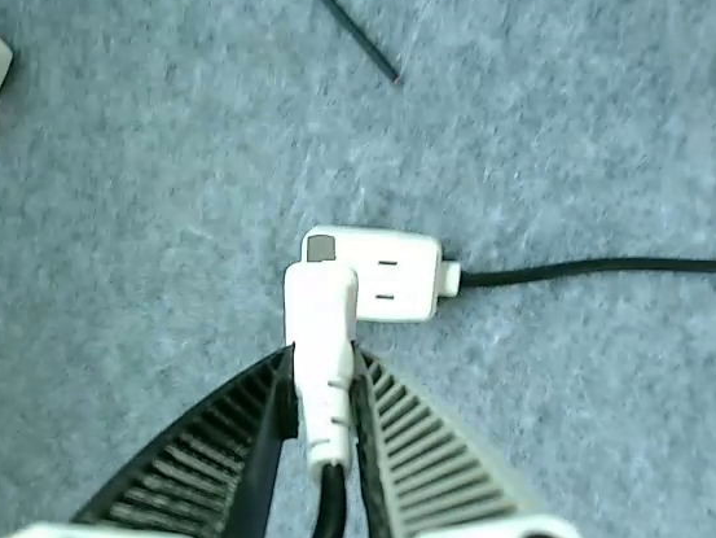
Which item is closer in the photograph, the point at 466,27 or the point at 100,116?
the point at 466,27

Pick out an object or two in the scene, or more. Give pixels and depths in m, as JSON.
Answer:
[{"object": "white two-prong plug", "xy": [319, 327], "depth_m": 0.124}, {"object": "outlet socket", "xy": [390, 276], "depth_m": 0.205}]

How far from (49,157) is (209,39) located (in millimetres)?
87

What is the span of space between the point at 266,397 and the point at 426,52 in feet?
0.464

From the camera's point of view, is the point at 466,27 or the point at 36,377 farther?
the point at 36,377

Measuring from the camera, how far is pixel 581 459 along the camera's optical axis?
0.224m

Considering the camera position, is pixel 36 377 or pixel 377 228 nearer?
pixel 377 228

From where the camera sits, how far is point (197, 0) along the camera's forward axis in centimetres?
21.7

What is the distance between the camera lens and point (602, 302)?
211 mm

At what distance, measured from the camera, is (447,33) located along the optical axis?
0.203 metres

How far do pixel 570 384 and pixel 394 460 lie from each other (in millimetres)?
145

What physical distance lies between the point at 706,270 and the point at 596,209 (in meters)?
0.041

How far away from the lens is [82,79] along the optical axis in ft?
0.764

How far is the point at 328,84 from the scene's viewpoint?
8.44 inches

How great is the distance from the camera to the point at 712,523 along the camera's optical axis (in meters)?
0.220

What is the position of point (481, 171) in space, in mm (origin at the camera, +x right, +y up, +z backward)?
(44, 34, -210)

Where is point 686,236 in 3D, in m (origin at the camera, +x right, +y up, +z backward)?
(0.111, 0.011, -0.202)

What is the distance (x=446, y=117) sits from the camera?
0.209 meters
